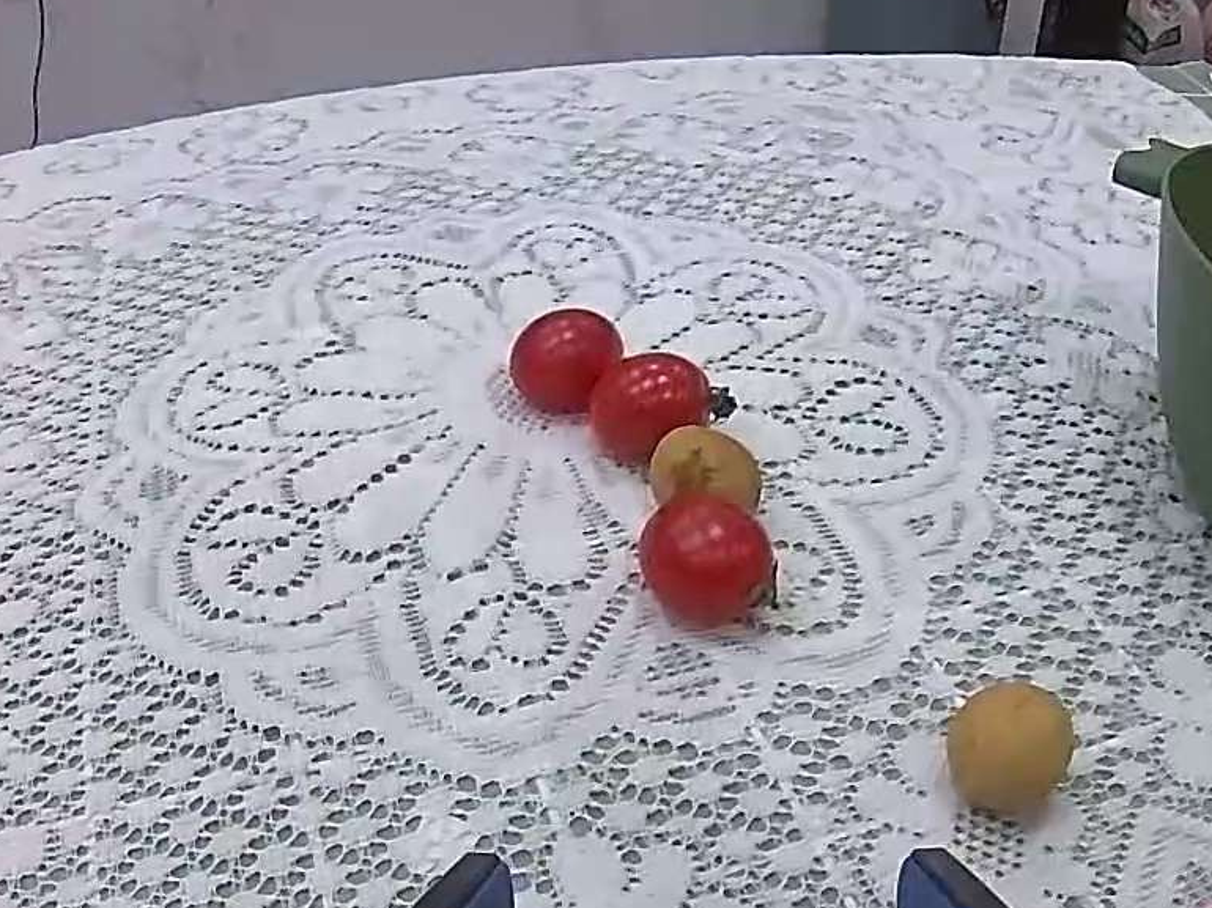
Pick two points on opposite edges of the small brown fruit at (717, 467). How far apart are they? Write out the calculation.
True size ≈ 2.7 cm
Edges: (651, 462), (762, 472)
Size in the image = √((762 − 651)² + (472 − 462)²) = 111 px
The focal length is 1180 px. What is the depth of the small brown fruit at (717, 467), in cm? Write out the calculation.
Distance = focal length × true size / size in the image = 1180 × 2.7 / 111 = 28.7 cm
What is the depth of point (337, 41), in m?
1.400
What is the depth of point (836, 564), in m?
0.291
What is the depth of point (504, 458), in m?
0.311
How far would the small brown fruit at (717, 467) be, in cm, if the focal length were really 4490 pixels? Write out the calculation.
Distance = focal length × true size / size in the image = 4490 × 2.7 / 111 = 109.2 cm
